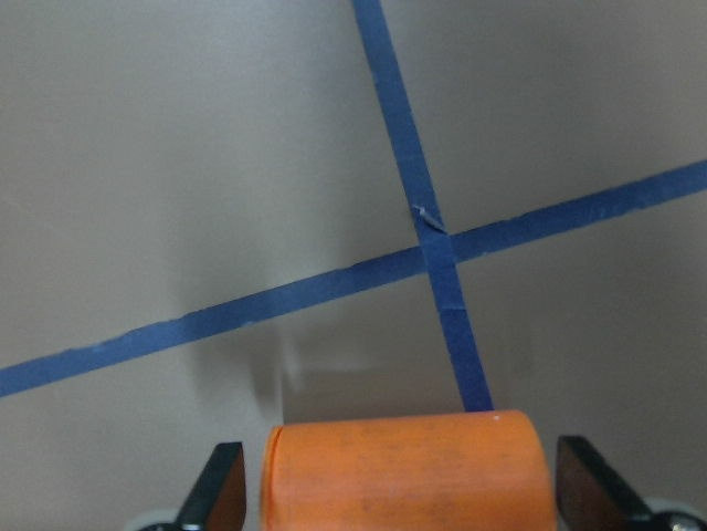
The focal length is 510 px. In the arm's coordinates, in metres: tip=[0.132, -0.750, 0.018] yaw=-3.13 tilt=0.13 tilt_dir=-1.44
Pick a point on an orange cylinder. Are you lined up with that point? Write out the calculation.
Orange cylinder: at (465, 470)
Going straight down, the gripper lands at: (396, 451)
Error right in the picture ~ 0.018 m
Error up in the picture ~ 0.000 m
Picture right, in the arm's axes = (cos(yaw), sin(yaw)) = (cos(-3.13), sin(-3.13)) = (-1.000, -0.012)
Picture up, in the arm's axes = (-sin(yaw), cos(yaw)) = (0.012, -1.000)
Move = error right * picture right + error up * picture up = 0.018 * (-1.000, -0.012) + 0.000 * (0.012, -1.000) = (-0.018, 0.000) m
Target = tip + move = (0.132, -0.750) + (-0.018, 0.000) = (0.114, -0.750) m
Distance to move = sqrt((-0.018)**2 + 0.000**2) = 0.018 m
Lined up (within 0.02 m)? 0.018 < 0.02, so yes
